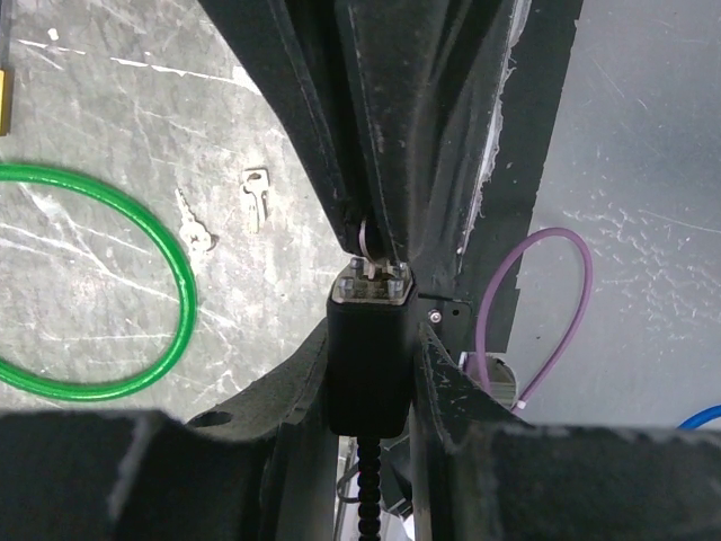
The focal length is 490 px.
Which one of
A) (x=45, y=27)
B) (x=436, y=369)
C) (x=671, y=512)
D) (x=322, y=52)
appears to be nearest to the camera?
(x=671, y=512)

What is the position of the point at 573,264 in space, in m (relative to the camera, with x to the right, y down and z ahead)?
(0.201, -0.006, 0.440)

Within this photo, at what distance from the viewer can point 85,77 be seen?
366mm

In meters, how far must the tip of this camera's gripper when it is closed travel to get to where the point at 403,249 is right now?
0.051

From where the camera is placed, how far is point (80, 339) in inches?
16.61

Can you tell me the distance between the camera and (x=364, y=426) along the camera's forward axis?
11.1 cm

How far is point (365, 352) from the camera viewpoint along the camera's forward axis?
0.103m

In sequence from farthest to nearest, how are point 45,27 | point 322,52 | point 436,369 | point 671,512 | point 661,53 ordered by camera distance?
point 661,53 > point 45,27 > point 436,369 > point 322,52 > point 671,512

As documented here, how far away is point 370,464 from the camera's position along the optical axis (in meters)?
0.115

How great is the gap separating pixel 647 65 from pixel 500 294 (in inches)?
9.18

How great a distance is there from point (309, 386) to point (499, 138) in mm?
357

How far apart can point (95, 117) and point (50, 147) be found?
0.132 feet

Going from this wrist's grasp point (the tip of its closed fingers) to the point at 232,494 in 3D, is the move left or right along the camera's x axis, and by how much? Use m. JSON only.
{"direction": "left", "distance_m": 0.021}

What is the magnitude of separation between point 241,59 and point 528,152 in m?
0.373

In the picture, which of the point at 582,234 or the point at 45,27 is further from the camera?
the point at 582,234

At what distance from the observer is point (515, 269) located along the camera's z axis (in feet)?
1.429

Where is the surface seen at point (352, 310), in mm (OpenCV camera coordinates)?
(-1, 8, 100)

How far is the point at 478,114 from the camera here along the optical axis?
39.3cm

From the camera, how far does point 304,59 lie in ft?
0.239

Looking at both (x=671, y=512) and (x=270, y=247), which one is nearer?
(x=671, y=512)

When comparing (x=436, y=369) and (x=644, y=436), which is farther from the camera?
(x=436, y=369)

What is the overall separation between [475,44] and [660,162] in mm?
431

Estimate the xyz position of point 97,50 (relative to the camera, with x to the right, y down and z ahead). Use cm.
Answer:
(-18.6, -15.7, 36.1)

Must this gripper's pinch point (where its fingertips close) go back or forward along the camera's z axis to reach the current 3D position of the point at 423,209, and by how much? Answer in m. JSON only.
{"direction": "back", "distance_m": 0.050}

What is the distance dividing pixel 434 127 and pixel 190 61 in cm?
33.8

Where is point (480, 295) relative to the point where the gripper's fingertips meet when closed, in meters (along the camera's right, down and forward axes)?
(0.104, 0.005, 0.290)

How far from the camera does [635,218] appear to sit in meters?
0.434
